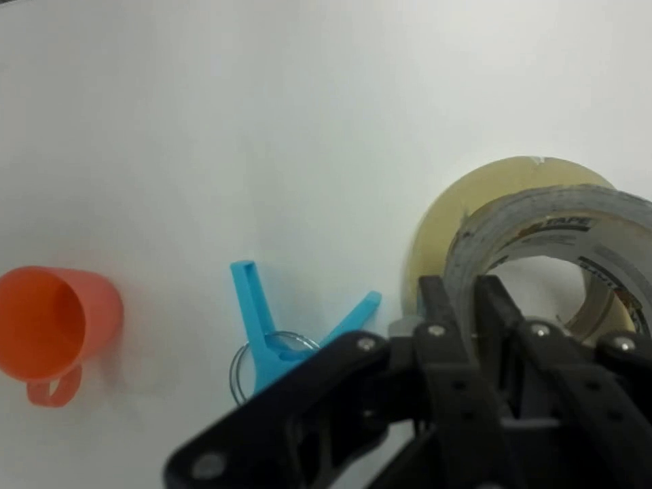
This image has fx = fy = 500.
<question>Order the grey masking tape near [583, 196] and the white tape near [505, 178] by distance to the camera: which is closest?</question>
<answer>The grey masking tape.</answer>
<question>Using depth, how far is the orange cup near [104, 306] from the white tape near [505, 178]? A rough figure will do.</question>
<answer>8 in.</answer>
<question>What depth does the camera see the blue clamp near [267, 366] at? A rough figure will do.</question>
<answer>10 in.</answer>
<question>the camera and the spot at [619, 173] more than 6 in apart? Reply YES or NO.</question>
<answer>YES.</answer>
<question>I'd like the distance from the camera to the spot at [396, 240]. A rough figure will do.</question>
<answer>10 in.</answer>
<question>How far back from the lens is the spot at [135, 286]? A rough figure will do.</question>
<answer>11 in.</answer>
<question>how far is it the spot at [255, 119] to the blue clamp near [267, 366]
A rough figure will do.</question>
<answer>5 in.</answer>
